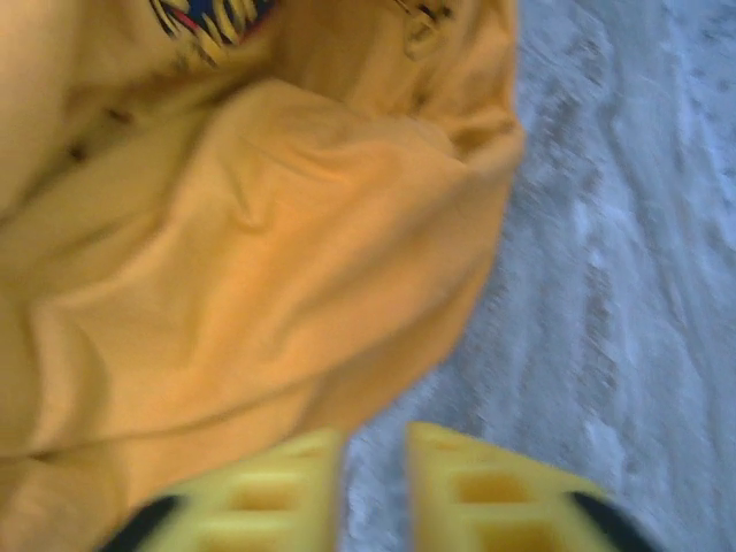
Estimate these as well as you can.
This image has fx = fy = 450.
Before grasping the cloth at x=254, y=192, what lateral and vertical alignment move is needed? (Unit: millimetres) No need to be exact. Answer in a sentence.
=> For a straight-on approach to the cloth, shift the end effector 53 millimetres to the left and 19 millimetres up.
What distance separates the cloth from the camera? (Unit: millimetres) No need to be exact. Answer in a sentence.
=> The z-distance from the camera to the cloth is 205 millimetres.
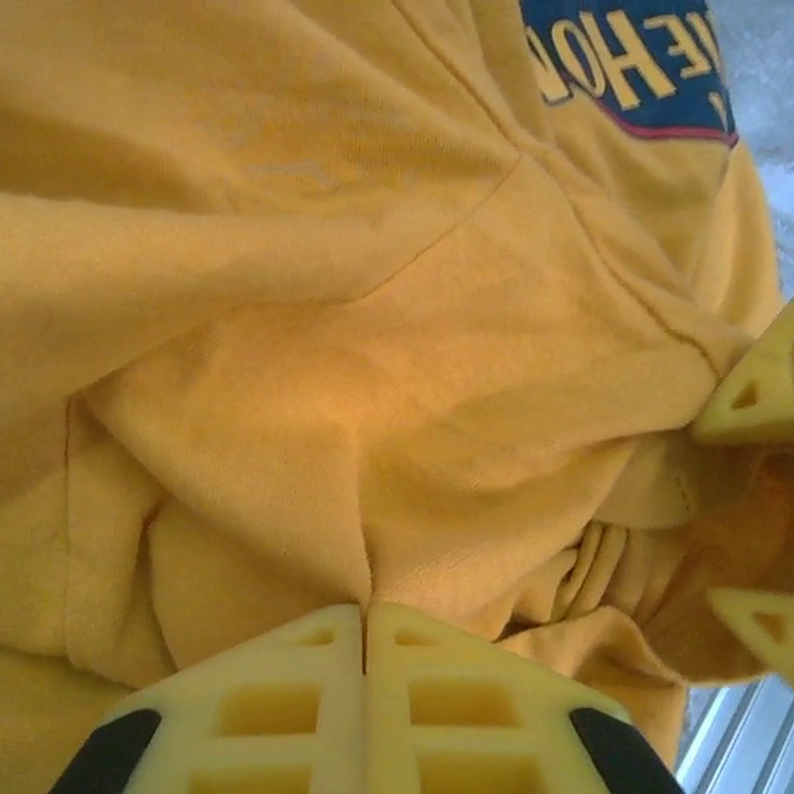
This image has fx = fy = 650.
Before grasping the cloth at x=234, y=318, what lateral and vertical alignment move is needed? (Unit: millimetres) No need to be exact. Answer in a sentence.
=> For a straight-on approach to the cloth, shift the end effector 20 millimetres to the left and 39 millimetres up.
What distance separates the navy graphic at x=642, y=57 from the camera? (Unit: millimetres) No need to be exact. Answer in a sentence.
=> The z-distance from the camera to the navy graphic at x=642, y=57 is 190 millimetres.
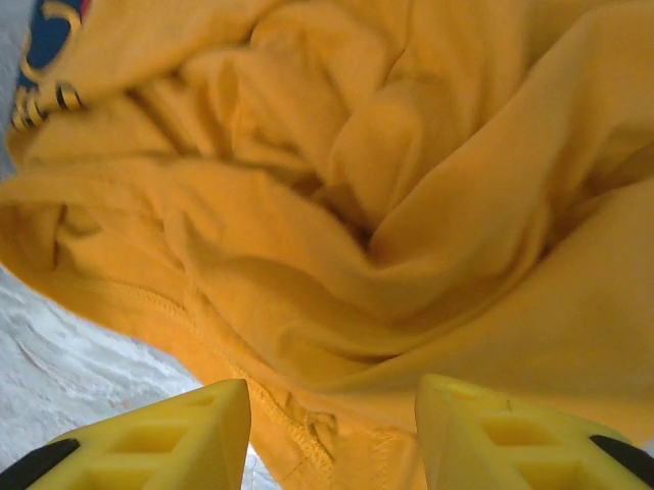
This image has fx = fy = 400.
Before grasping the cloth at x=334, y=201, what lateral and vertical alignment move is needed? (Unit: millimetres) No need to be exact. Answer in a sentence.
=> For a straight-on approach to the cloth at x=334, y=201, shift the end effector 2 millimetres to the right and 23 millimetres up.
What distance separates the cloth at x=334, y=201 from the camera? (Unit: millimetres) No need to be exact. Answer in a sentence.
=> The z-distance from the camera to the cloth at x=334, y=201 is 149 millimetres.
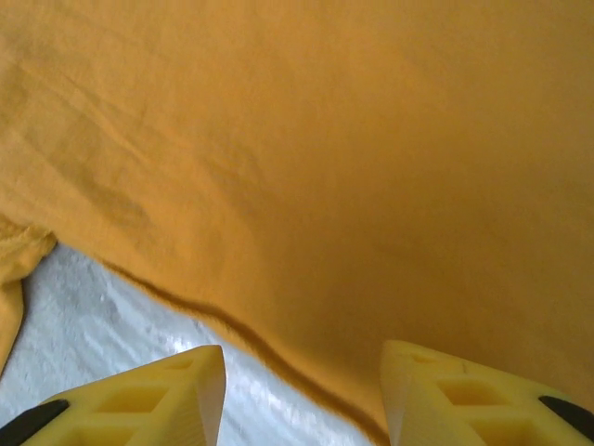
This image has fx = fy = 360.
Before grasping the cloth at x=332, y=178, what lateral and vertical alignment move is needed? (Unit: millimetres) No need to be exact. Answer in a sentence.
=> For a straight-on approach to the cloth at x=332, y=178, shift the end effector 12 millimetres to the right and 29 millimetres up.
What distance separates the cloth at x=332, y=178 from the camera? (Unit: millimetres) No need to be exact. Answer in a sentence.
=> The z-distance from the camera to the cloth at x=332, y=178 is 136 millimetres.
